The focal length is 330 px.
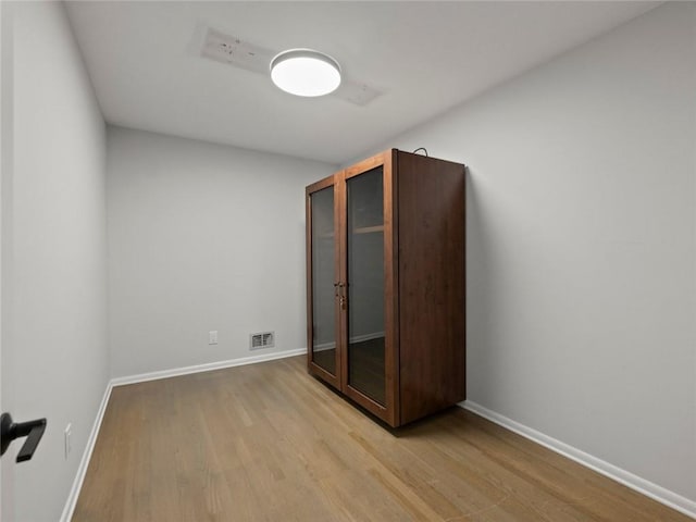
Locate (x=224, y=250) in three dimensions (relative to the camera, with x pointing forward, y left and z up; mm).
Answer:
(3535, 1322, 111)

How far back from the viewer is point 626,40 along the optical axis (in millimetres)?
1723

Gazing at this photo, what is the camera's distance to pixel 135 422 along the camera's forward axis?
2367 millimetres

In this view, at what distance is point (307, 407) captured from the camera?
102 inches

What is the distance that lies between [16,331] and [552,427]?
2.63m

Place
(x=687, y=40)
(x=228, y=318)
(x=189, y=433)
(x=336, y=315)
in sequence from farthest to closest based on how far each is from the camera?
(x=228, y=318) → (x=336, y=315) → (x=189, y=433) → (x=687, y=40)

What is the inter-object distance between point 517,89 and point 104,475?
3407 millimetres

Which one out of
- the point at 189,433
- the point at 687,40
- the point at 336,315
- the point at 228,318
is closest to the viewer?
the point at 687,40

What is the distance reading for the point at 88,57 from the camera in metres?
1.99

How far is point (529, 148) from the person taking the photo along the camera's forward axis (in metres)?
2.17

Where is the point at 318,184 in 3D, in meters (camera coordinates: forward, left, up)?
(3.04, 0.28, 0.71)

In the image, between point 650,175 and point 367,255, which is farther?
point 367,255

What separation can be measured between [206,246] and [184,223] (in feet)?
1.00

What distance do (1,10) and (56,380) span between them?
1383mm

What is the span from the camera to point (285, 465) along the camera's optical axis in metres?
1.88

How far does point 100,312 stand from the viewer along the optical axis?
2.56 metres

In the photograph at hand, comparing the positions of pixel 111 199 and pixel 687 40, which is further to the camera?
pixel 111 199

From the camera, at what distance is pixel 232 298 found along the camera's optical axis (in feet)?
11.7

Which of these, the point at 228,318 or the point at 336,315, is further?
the point at 228,318

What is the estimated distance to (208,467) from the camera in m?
1.87

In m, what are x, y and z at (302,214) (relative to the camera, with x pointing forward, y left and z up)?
(3.99, 0.55, 0.56)

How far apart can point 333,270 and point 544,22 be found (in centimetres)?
211

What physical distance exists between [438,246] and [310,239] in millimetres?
1342
